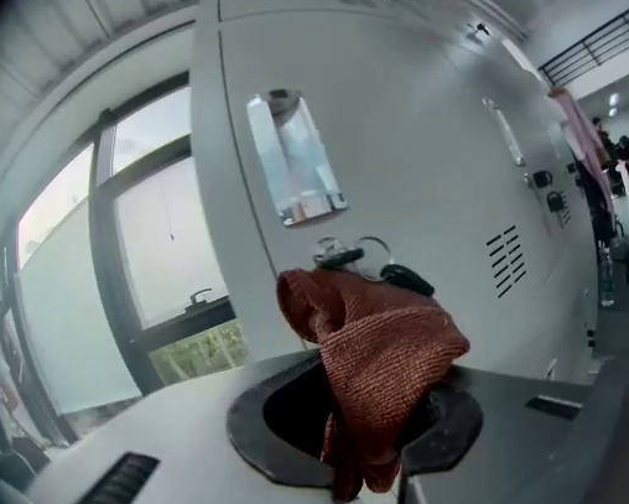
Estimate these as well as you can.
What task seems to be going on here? The gripper seems to be handling a cloth in front of a metal cabinet, perhaps to wipe it.
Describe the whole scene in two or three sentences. A rust-red textured cloth sits in a dark-rimmed opening at the front of the view, before a large pale grey metal cabinet with a shiny handle recess, keys and vent slots. Tall windows are on the left. On the right, the room stretches back past a hanging pink cloth towards a railing and someone in the distance.
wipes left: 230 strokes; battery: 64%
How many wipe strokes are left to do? There are 230 strokes left to do.
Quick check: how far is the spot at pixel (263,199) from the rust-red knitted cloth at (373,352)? 10.2 cm
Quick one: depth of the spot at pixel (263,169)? 11.4 cm
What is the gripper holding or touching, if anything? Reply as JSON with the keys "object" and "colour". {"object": "cloth", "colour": "rust-red"}
